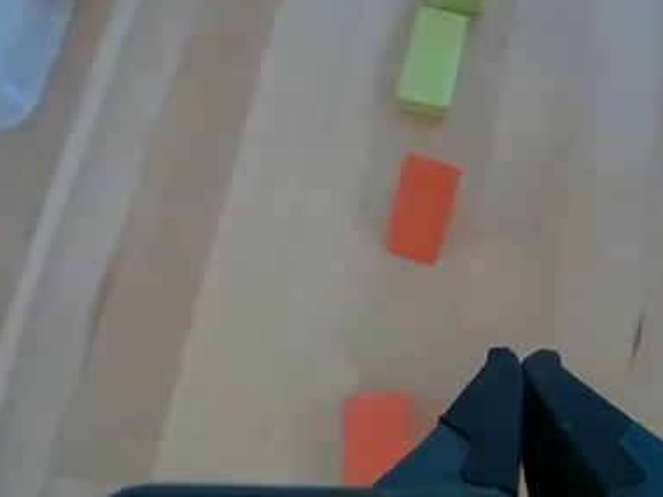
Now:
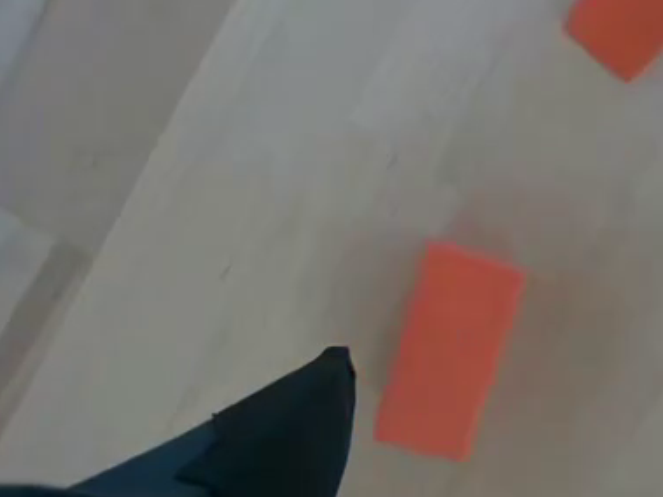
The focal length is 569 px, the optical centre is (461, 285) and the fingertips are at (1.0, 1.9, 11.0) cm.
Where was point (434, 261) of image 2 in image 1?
[354, 406]
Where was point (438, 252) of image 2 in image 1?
[355, 401]
